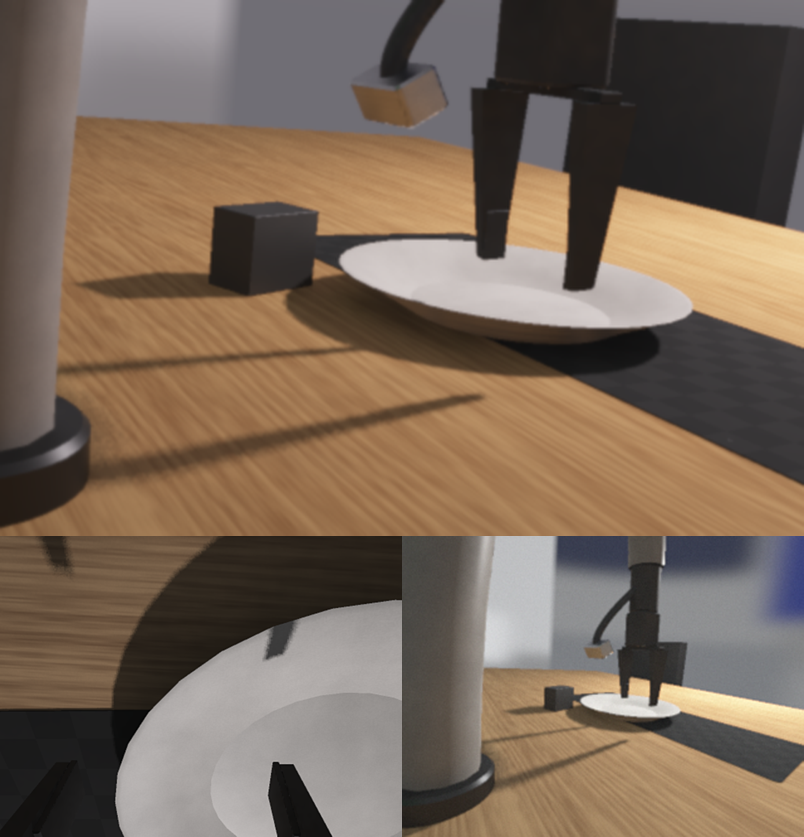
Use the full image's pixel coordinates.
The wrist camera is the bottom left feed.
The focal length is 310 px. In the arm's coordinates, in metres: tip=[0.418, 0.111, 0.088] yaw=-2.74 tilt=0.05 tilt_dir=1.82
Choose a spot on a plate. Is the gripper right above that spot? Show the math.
Plate: pixel (284, 715)
Spot straight below the gripper: (181, 724)
Gap right in the image ≈ 0.050 m
Gap up in the image ≈ -0.004 m
Image right, in the arm's axes = (cos(yaw), sin(yaw)) = (cos(-2.74), sin(-2.74)) = (-0.920, -0.391)
Image up, in the arm's axes = (-sin(yaw), cos(yaw)) = (0.391, -0.920)
Move = gap right * image right + gap up * image up = 0.050 * (-0.920, -0.391) + (-0.004) * (0.391, -0.920) = (-0.048, -0.016) m
Goal = tip + move = (0.418, 0.111) + (-0.048, -0.016) = (0.370, 0.095) m
Distance to move = sqrt((-0.048)^2 + (-0.016)^2) = 0.051 m
Lined up (within 0.02 m)? 0.051 >= 0.02, so no
